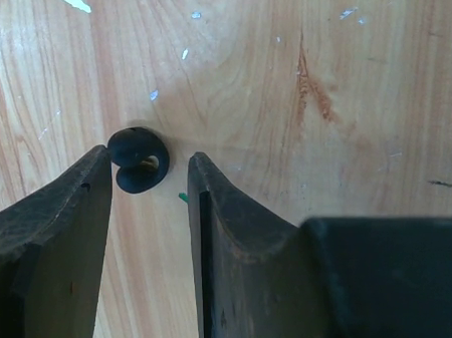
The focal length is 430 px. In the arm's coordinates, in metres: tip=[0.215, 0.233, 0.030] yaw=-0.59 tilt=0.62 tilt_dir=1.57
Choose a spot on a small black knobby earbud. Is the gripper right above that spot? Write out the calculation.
Small black knobby earbud: at (136, 145)
Spot straight below the gripper: (168, 136)
Offset right in the image ≈ -0.011 m
Offset up in the image ≈ -0.002 m
Image right, in the arm's axes = (cos(yaw), sin(yaw)) = (cos(-0.59), sin(-0.59)) = (0.831, -0.556)
Image up, in the arm's axes = (-sin(yaw), cos(yaw)) = (0.556, 0.831)
Move = offset right · image right + offset up · image up = -0.011 · (0.831, -0.556) + (-0.002) · (0.556, 0.831) = (-0.010, 0.004) m
Goal = tip + move = (0.215, 0.233) + (-0.010, 0.004) = (0.205, 0.237) m
Length of the move = √((-0.010)² + 0.004²) = 0.011 m
Lined up (within 0.02 m)? 0.011 < 0.02, so yes
